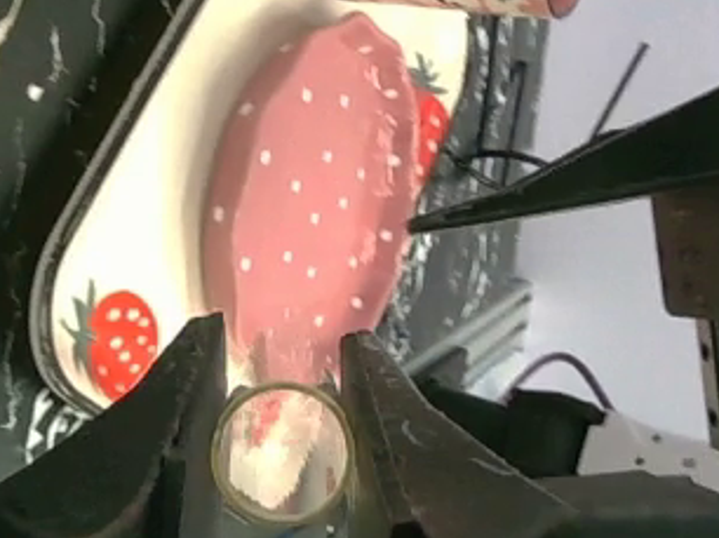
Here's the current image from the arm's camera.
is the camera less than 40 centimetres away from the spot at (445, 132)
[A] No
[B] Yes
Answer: [A]
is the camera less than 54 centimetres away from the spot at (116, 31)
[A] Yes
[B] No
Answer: [A]
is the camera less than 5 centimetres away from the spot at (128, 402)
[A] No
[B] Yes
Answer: [A]
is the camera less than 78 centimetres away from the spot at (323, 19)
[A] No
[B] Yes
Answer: [B]
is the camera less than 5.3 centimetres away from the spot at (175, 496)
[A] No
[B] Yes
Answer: [A]
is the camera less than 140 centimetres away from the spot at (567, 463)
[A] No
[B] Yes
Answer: [B]
